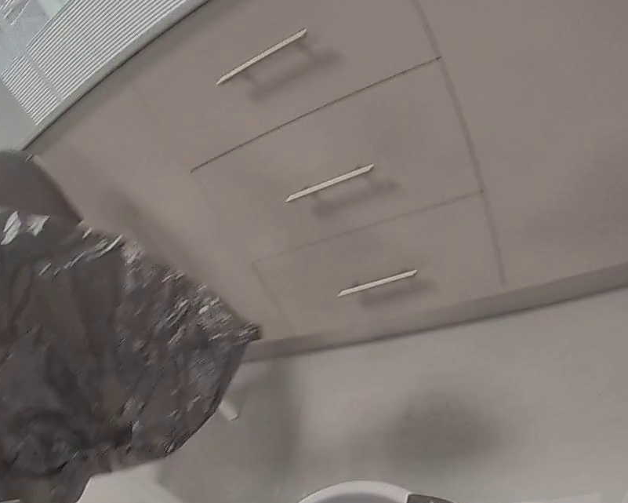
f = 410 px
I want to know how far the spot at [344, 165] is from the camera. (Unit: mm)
681 millimetres.

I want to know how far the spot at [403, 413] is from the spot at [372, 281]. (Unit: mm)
269 millimetres.

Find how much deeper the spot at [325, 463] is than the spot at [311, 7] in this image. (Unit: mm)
211 millimetres.

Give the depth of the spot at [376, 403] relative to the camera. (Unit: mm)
828 millimetres.

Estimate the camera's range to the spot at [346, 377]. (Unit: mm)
922 millimetres.

